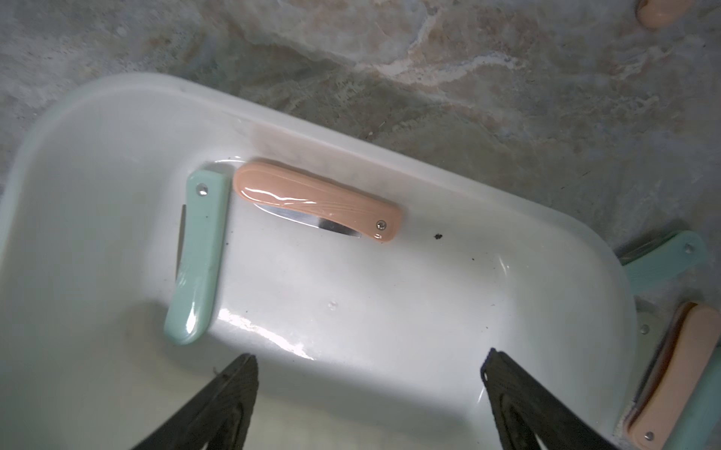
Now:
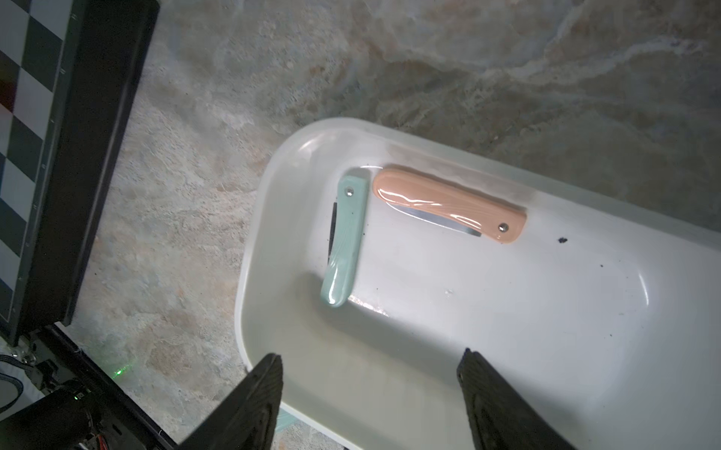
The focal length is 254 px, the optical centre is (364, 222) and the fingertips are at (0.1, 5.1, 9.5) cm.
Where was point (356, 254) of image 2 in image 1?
[215, 269]
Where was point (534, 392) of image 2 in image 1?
[428, 402]
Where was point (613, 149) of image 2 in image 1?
[471, 148]
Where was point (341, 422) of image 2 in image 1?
out of view
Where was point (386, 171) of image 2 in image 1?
[250, 164]
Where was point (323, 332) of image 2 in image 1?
[173, 381]
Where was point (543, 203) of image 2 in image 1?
[419, 198]
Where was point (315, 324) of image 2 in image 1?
[162, 371]
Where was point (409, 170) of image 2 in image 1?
[279, 164]
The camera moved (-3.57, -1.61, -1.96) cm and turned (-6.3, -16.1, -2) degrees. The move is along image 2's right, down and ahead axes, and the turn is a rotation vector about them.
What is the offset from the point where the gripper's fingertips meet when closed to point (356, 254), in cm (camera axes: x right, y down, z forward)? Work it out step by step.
Match in image 1: (215, 269)
Lens distortion: small
With the camera's turn undone = (215, 269) rotated by (6.3, 16.1, 2) degrees = (300, 233)
Parallax in x = 300 - 356 = -56 px
Pixels from centre = 300 - 364 = -64 px
Depth = (focal length * move right - pixels from centre * move ahead) / parallax = (254 * (-3.57) - (-64) * (-1.96)) / (-56) = (-906.78 - 125.44) / (-56) = -1032.22 / (-56) = 18.4 cm
Right of the camera = (x - centre x) * depth / focal length = (356 - 364) * 18.4 / 254 = -0.6 cm
Down from the camera = (y - centre y) * depth / focal length = (254 - 222) * 18.4 / 254 = 2.3 cm
Offset = (right, down, depth) - fingertips = (-0.6, 2.3, 18.4) - (0.1, 5.1, 9.5) = (-0.7, -2.8, 8.9) cm
Between the fingers? no
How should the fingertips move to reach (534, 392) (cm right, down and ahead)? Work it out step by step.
Match in image 1: (428, 402)
Lens distortion: small
With the camera's turn undone = (428, 402) rotated by (6.3, 16.1, 2) degrees = (497, 383)
Parallax in x = 497 - 534 = -37 px
Pixels from centre = 497 - 364 = 133 px
Depth = (focal length * move right - pixels from centre * move ahead) / parallax = (254 * (-3.57) - 133 * (-1.96)) / (-37) = (-906.78 - (-260.68)) / (-37) = -646.1 / (-37) = 17.5 cm
Right of the camera ≈ 11.7 cm
Down from the camera ≈ 11.0 cm
Offset = (right, down, depth) - fingertips = (11.7, 11.0, 17.5) - (0.1, 5.1, 9.5) = (11.6, 5.9, 8.0) cm
Between the fingers? no
